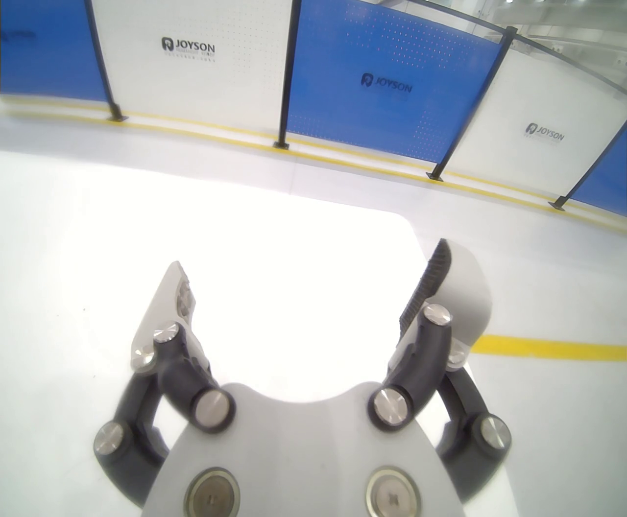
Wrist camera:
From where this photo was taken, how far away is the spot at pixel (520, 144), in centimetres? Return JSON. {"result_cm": 192.5}
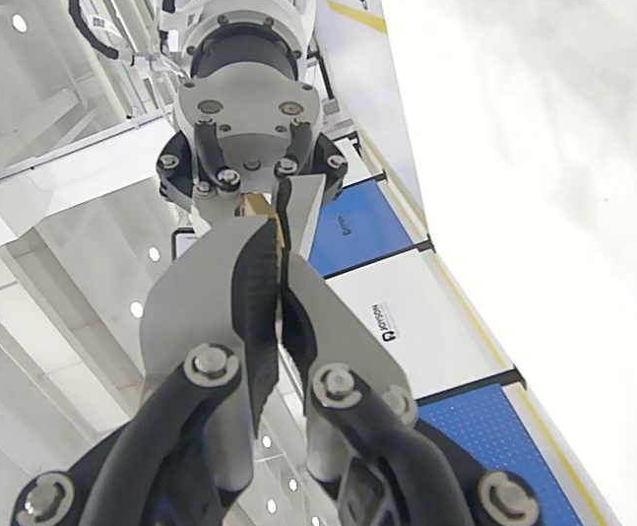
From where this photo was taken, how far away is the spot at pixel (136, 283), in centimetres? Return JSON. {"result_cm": 531.4}
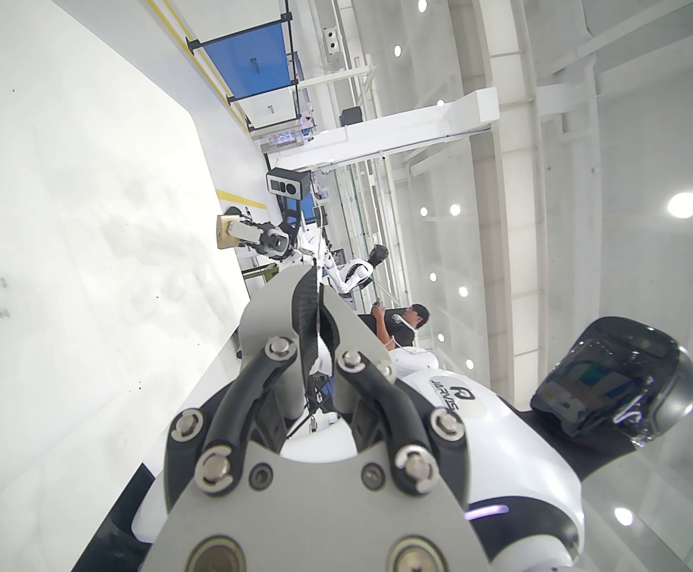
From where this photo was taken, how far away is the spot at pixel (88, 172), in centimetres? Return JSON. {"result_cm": 30.0}
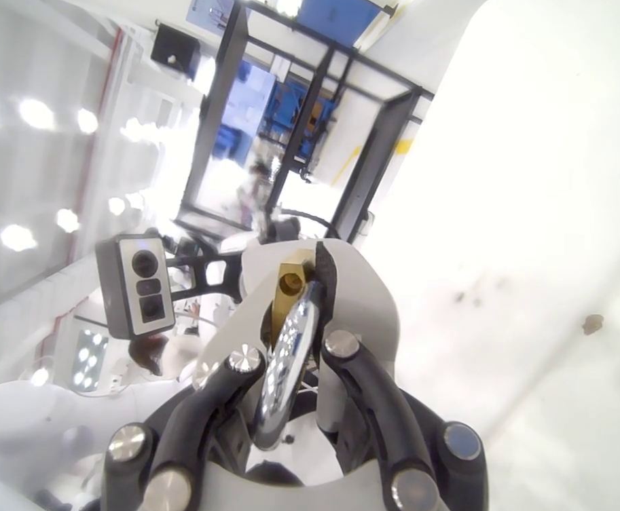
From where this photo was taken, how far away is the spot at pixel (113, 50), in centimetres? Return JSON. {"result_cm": 458.1}
